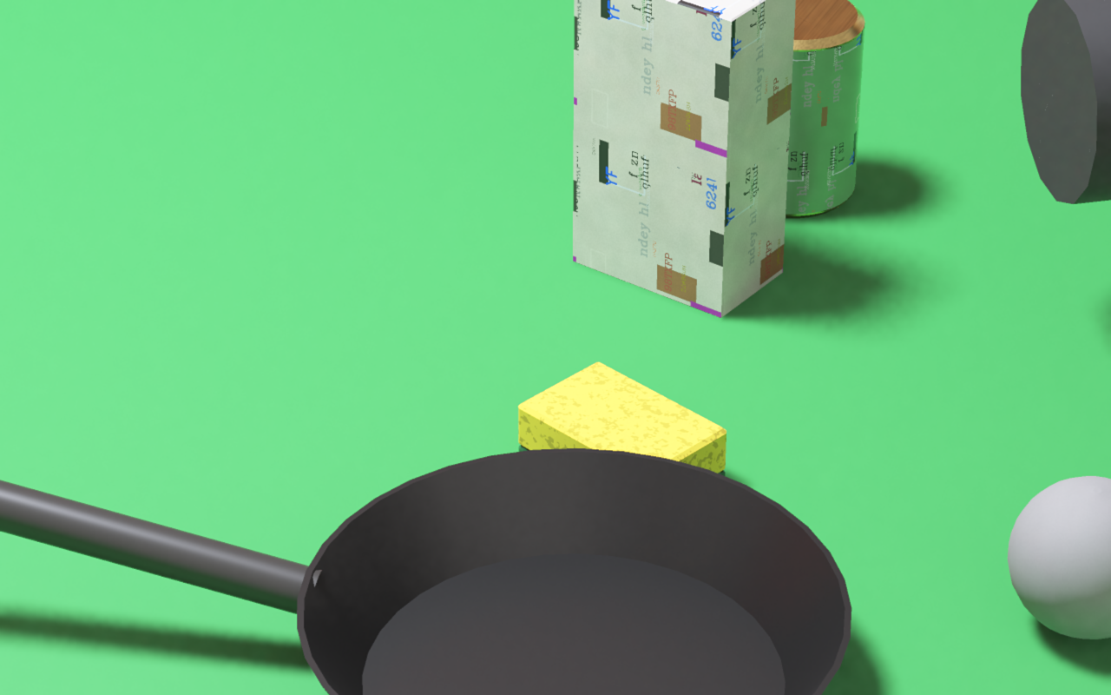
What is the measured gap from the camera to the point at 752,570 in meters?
1.391

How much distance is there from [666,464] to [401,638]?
150 mm

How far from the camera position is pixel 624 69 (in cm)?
157.6

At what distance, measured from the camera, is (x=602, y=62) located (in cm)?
158.3

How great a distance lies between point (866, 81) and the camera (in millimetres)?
1841

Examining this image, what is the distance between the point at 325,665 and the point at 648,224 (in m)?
0.392

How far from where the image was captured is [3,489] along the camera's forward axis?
1354 mm

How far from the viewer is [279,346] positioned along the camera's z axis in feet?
5.208

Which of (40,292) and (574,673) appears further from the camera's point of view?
(40,292)

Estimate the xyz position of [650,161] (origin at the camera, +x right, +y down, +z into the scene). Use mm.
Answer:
(49, -97, 1593)

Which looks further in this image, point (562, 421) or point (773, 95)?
point (773, 95)

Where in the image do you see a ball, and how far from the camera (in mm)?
(1066,557), 1337 mm

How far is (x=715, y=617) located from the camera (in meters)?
1.386

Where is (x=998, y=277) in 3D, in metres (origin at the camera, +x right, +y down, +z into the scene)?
(0.238, -0.038, 1.647)

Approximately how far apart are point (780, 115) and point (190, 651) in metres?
0.439

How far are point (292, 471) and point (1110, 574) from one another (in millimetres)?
403

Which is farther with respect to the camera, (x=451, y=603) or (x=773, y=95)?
(x=773, y=95)

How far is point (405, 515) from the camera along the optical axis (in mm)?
1400
